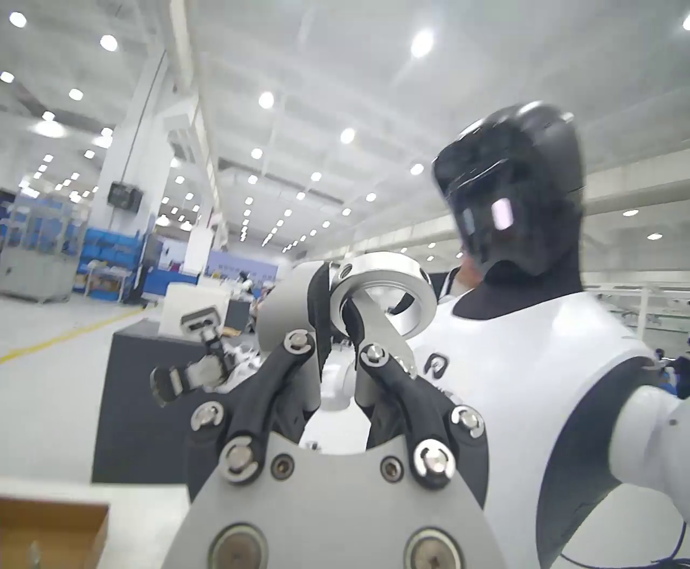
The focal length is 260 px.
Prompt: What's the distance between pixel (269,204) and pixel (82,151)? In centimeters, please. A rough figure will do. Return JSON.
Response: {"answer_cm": 513}

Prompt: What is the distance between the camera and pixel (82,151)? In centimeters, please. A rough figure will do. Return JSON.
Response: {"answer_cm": 612}

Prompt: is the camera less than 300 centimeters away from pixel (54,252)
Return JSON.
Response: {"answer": false}

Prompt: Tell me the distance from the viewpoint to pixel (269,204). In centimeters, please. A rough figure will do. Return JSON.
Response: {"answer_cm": 895}

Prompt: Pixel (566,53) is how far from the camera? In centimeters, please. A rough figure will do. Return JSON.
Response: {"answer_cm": 371}

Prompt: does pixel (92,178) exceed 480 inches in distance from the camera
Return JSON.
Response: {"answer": false}

